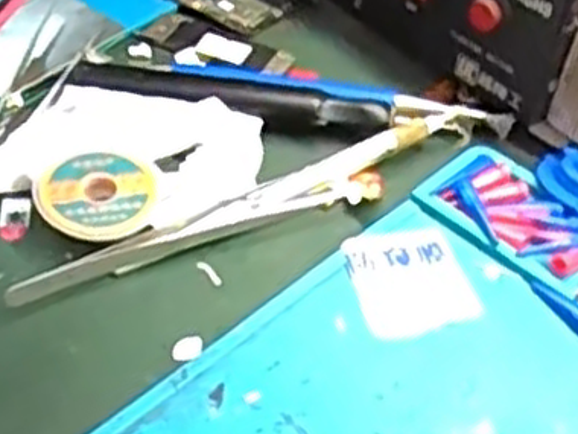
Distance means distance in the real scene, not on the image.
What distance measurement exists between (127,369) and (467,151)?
0.154 metres

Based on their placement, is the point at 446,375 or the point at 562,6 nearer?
the point at 446,375

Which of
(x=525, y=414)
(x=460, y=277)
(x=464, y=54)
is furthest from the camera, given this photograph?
(x=464, y=54)

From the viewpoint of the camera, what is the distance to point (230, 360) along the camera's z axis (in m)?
0.324

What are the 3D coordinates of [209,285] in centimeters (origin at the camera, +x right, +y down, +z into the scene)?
(-2.7, 2.3, 34.7)

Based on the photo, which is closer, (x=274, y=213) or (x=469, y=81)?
(x=274, y=213)

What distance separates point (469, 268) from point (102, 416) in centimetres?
13.2

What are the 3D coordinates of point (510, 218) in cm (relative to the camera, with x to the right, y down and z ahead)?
(7.6, 0.0, 36.8)

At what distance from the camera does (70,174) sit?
0.360m

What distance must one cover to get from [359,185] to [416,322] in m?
0.061

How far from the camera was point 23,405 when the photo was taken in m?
0.308

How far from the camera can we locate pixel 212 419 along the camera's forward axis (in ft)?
1.012

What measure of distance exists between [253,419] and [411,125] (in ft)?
0.443

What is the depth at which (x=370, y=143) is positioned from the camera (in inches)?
15.07

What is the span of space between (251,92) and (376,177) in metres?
0.061

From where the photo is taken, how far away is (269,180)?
1.223 feet

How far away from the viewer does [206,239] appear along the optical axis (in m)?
0.356

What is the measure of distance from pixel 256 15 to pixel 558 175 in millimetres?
146

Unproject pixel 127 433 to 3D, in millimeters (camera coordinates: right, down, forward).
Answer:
(-48, 63, 302)

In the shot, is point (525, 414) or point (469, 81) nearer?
point (525, 414)

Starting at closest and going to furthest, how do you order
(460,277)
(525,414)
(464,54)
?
1. (525,414)
2. (460,277)
3. (464,54)

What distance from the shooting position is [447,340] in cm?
33.5

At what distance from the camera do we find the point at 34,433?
30.1 centimetres
